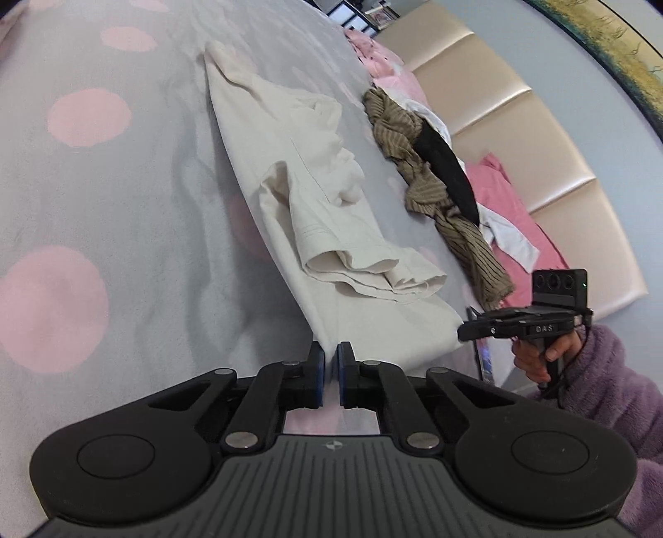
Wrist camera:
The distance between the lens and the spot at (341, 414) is 8.9 inches.
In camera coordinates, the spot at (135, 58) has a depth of 8.3 inches.
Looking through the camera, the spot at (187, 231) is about 7.9 inches away.
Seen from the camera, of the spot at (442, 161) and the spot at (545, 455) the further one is the spot at (442, 161).
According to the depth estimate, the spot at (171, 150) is 8.4 inches from the camera.
